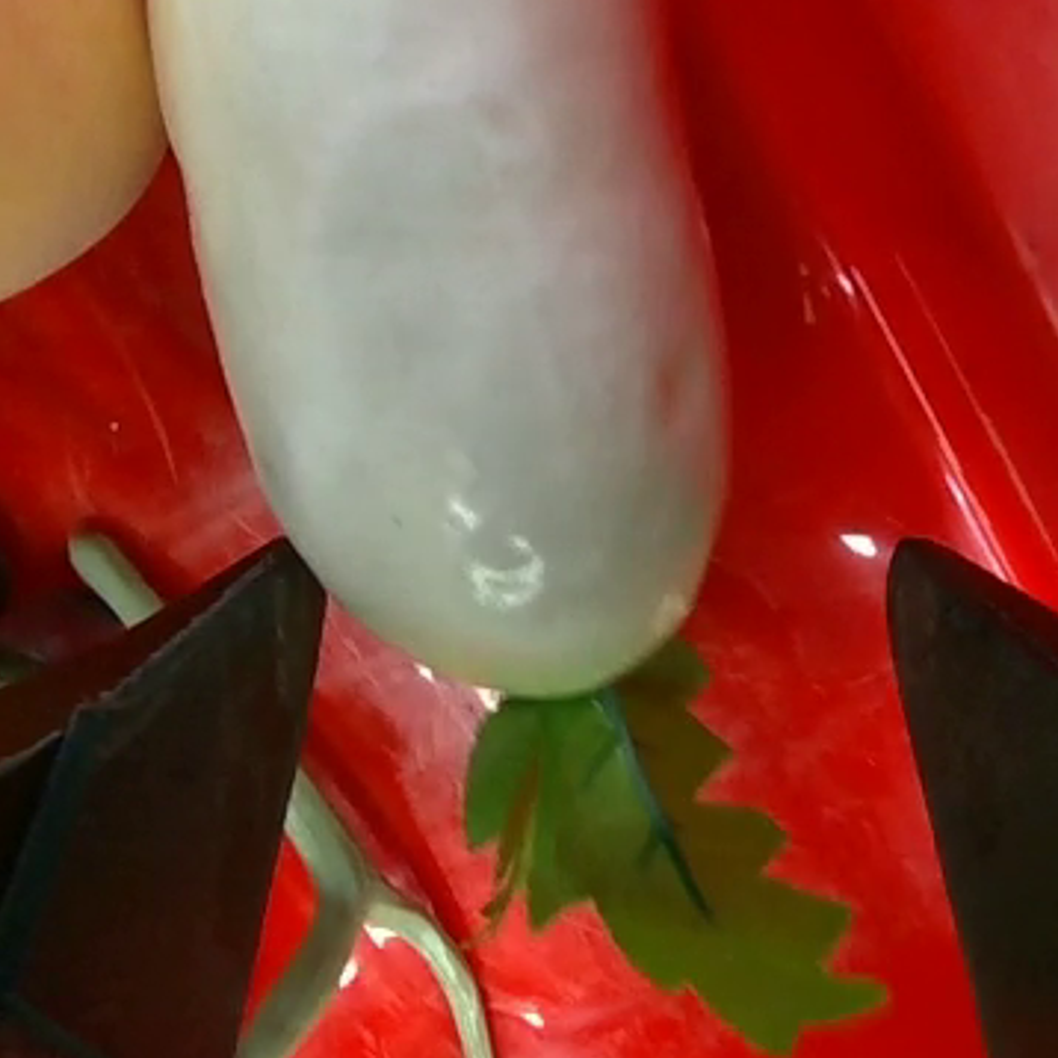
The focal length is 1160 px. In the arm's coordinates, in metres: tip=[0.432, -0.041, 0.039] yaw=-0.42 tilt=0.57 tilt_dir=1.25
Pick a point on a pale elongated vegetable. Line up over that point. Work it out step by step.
Pale elongated vegetable: pixel (432, 199)
Going straight down, the gripper lands at: (601, 568)
Error right in the image ≈ -0.013 m
Error up in the image ≈ 0.050 m
Image right, in the arm's axes = (cos(yaw), sin(yaw)) = (cos(-0.42), sin(-0.42)) = (0.913, -0.408)
Image up, in the arm's axes = (-sin(yaw), cos(yaw)) = (0.408, 0.913)
Move = error right × image right + error up × image up = -0.013 × (0.913, -0.408) + 0.050 × (0.408, 0.913) = (0.009, 0.051) m
Goal = tip + move = (0.432, -0.041) + (0.009, 0.051) = (0.441, 0.010) m
Length of the move = √(0.009² + 0.051²) = 0.052 m
Lined up already (within 0.02 m)? 0.052 ≥ 0.02, so no
